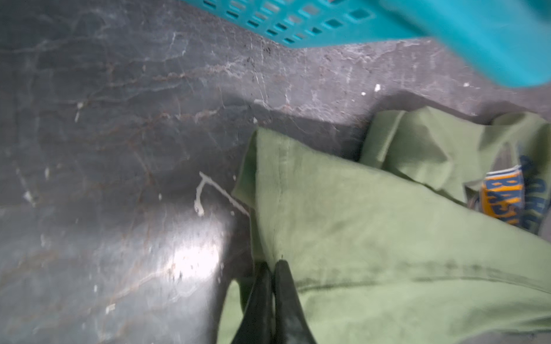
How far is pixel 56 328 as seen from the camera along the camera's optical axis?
10.6 centimetres

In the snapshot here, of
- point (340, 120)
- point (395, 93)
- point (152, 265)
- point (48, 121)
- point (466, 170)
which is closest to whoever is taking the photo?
point (48, 121)

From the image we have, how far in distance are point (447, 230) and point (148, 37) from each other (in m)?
0.268

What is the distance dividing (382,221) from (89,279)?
0.192m

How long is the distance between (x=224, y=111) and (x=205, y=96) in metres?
0.013

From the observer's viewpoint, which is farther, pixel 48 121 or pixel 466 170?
pixel 466 170

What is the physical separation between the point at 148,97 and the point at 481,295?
37.5 cm

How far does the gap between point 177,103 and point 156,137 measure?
22mm

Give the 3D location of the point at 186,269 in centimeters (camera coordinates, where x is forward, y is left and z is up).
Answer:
(12.8, 5.7, -5.8)

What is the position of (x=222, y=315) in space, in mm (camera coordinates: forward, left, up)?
(141, 37, -94)

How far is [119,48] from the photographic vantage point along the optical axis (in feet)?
0.321

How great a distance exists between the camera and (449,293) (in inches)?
8.24

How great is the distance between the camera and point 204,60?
11.4 cm

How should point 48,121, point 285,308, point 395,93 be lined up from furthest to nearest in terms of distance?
point 395,93, point 48,121, point 285,308

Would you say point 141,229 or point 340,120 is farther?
point 340,120

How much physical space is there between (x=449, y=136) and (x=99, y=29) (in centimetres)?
27.6

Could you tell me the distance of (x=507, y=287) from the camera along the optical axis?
0.244 m

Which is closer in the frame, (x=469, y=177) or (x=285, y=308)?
(x=285, y=308)

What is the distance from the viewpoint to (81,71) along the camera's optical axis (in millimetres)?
93

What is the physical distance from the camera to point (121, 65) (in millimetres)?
99

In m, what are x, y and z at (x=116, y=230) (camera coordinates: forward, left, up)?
(0.110, 0.088, -0.030)

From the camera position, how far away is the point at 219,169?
127mm

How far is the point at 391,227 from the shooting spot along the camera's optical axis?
159mm
